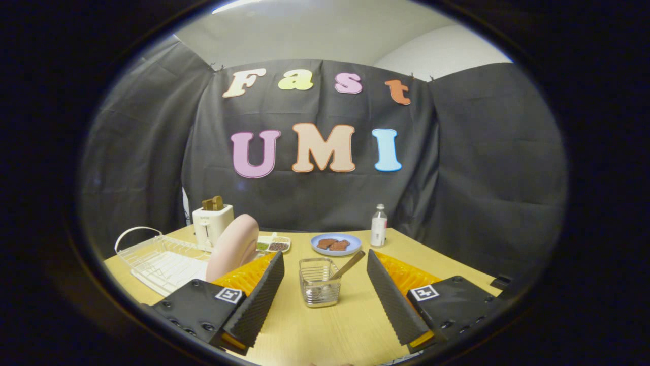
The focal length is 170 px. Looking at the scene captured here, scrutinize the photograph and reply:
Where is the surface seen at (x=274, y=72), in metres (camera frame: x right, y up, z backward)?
(-0.374, 0.930, -0.819)

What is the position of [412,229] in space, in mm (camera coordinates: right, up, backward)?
(572, -312, -1010)

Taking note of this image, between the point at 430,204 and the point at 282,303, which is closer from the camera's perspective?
the point at 282,303

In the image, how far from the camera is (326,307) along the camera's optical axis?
278mm

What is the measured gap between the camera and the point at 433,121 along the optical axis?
100.5cm

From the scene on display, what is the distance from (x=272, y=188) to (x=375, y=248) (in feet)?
2.153

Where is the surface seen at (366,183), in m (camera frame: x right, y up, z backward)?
(0.232, 0.042, -1.002)

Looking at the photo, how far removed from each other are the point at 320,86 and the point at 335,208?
36.30 inches

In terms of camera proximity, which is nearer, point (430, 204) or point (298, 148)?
point (298, 148)

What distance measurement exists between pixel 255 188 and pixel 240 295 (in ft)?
3.017

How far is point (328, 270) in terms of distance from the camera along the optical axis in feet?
1.158

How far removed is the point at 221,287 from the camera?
6.1cm

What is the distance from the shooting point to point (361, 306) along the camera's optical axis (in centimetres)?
27.9

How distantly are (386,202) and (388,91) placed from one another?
94.2cm

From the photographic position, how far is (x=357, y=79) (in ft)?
3.080

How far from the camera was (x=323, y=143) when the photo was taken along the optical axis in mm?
947

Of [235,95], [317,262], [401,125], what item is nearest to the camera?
[317,262]

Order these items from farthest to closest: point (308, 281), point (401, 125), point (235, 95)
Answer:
point (401, 125), point (235, 95), point (308, 281)

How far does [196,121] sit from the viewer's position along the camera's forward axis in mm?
717

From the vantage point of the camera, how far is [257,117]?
0.842 m

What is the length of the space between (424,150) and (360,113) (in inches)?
21.19

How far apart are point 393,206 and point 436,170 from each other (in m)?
0.479

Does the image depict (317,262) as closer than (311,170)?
Yes
